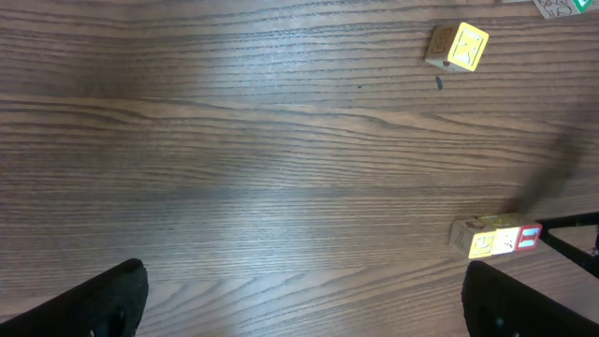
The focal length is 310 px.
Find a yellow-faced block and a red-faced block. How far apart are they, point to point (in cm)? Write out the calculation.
Yellow-faced block: pixel (459, 41), depth ≈ 23.4 cm
Red-faced block: pixel (529, 235), depth ≈ 32.6 cm
Difference across the image ≈ 21.2 cm
Depth difference = 32.6 - 23.4 = 9.2 cm
Total distance = √(difference across the image² + depth difference²) = √(21.2² + 9.2²) = 23.1 cm
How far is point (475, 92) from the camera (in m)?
0.288
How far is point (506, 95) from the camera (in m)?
0.298
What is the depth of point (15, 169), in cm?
21.2
